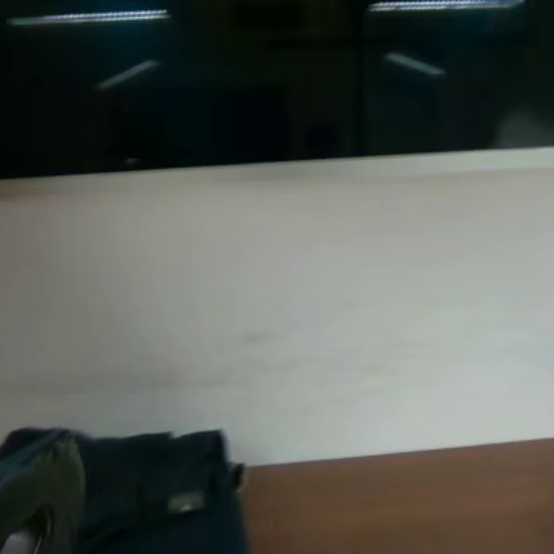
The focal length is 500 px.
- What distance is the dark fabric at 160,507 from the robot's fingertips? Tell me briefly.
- The distance from the fingertips to the dark fabric at 160,507 is 39.3 centimeters.
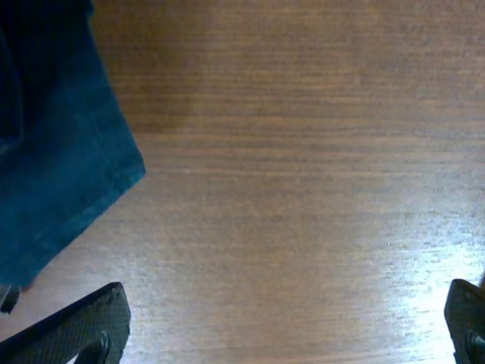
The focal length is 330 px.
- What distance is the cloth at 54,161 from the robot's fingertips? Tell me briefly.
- The distance from the fingertips to the cloth at 54,161 is 9.9 centimeters.
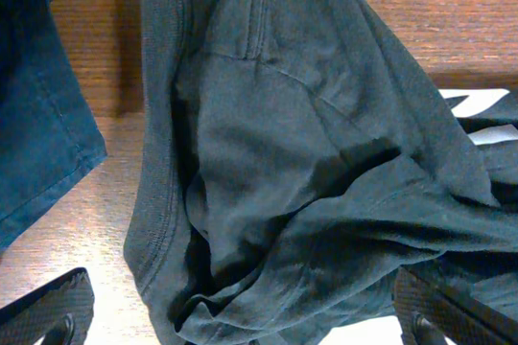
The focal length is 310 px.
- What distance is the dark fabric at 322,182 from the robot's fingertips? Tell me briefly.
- The distance from the fingertips to the dark fabric at 322,182 is 9.6 centimeters.
